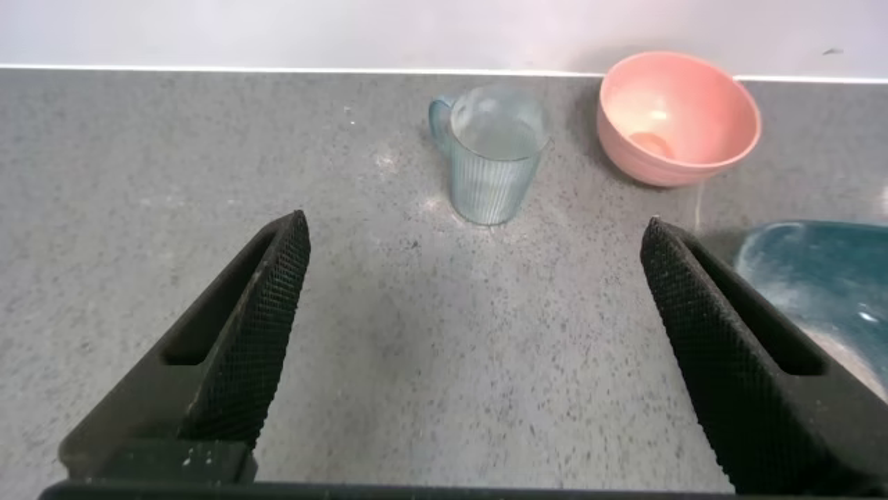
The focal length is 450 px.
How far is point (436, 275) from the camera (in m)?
0.41
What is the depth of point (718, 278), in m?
0.10
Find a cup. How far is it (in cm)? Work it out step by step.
Position in the image: (489, 124)
Edges: (480, 88), (511, 216)
Size in pixels = sqrt((511 - 480)^2 + (216 - 88)^2) = 132 px
True size: about 11.6 cm
Depth = focal length * true size / size in pixels = 450 * 11.6 / 132 = 39.5 cm
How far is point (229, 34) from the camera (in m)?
0.50
